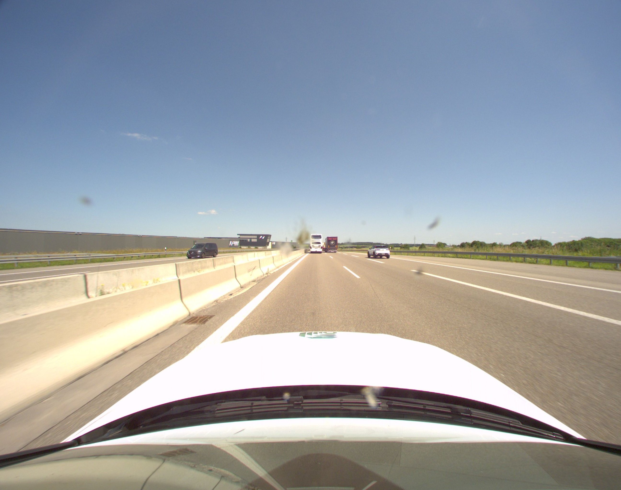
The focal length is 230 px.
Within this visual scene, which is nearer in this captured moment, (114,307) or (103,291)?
(114,307)

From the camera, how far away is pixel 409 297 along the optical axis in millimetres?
6548

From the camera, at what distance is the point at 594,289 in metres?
7.42

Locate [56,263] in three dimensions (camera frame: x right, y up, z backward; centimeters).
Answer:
(-2390, -177, -2151)

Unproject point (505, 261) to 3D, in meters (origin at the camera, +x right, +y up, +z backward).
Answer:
(16.08, -1.48, -19.57)

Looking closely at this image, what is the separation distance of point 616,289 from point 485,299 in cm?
529

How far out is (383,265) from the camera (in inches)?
677

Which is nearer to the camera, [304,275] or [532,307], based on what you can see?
[532,307]

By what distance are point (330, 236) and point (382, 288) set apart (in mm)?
48894

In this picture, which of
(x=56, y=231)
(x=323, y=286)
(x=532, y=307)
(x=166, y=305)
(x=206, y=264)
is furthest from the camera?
(x=56, y=231)

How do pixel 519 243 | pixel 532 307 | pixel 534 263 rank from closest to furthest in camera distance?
1. pixel 532 307
2. pixel 534 263
3. pixel 519 243

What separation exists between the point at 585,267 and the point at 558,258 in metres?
2.04

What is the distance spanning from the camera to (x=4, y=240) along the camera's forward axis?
4845cm

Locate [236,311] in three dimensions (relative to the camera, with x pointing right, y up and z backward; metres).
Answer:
(-1.85, -1.58, -5.49)

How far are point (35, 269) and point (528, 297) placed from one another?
27.3 m

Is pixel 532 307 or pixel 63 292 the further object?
pixel 532 307

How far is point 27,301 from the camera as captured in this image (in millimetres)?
4281

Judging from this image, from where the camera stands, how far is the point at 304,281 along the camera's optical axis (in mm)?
10057

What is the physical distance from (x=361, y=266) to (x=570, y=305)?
11.5 m

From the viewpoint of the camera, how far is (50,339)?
2.63 metres

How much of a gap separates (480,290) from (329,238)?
49.4 m

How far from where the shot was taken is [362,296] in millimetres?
6914

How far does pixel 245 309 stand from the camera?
5.60 m
